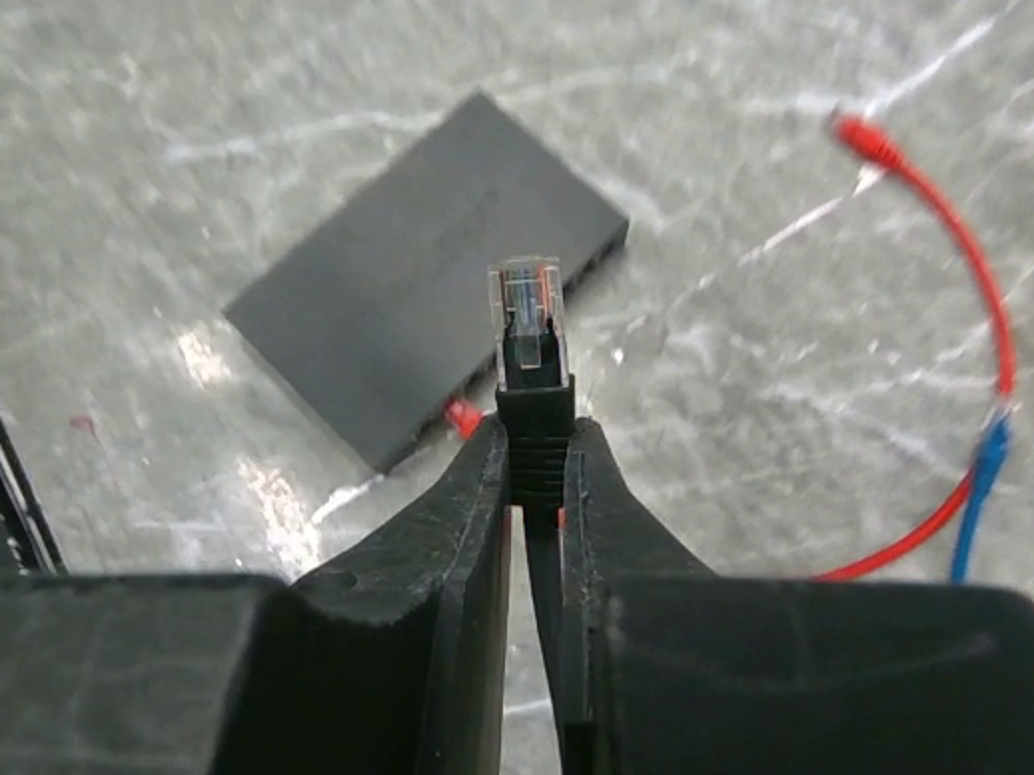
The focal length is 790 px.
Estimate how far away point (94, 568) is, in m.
0.34
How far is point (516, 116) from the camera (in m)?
0.40
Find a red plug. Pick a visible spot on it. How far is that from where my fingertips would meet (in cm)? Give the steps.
Where the fingertips would meet: pixel (539, 437), depth ≈ 14.9 cm
Red plug: pixel (865, 138), depth ≈ 39.7 cm
Ahead = object depth - fingertip depth = 39.7 - 14.9 = 24.8 cm
Right of the fingertips ≈ 15.6 cm
Down from the fingertips ≈ -12.0 cm
Straight-line distance = √(ahead² + right² + down²) = √(24.8² + 15.6² + (-12.0)²) = 31.7 cm
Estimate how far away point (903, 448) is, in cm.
35.9
